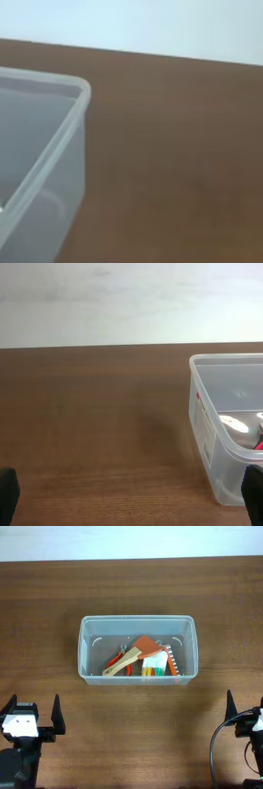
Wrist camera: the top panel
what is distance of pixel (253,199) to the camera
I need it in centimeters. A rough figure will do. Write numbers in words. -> Thirty-eight centimetres
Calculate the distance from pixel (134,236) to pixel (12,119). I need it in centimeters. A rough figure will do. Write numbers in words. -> Thirteen centimetres
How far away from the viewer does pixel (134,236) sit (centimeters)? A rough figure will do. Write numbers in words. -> Thirty-five centimetres
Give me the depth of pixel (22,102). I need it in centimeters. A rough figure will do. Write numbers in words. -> Thirty-six centimetres
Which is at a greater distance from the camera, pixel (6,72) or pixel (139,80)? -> Pixel (139,80)
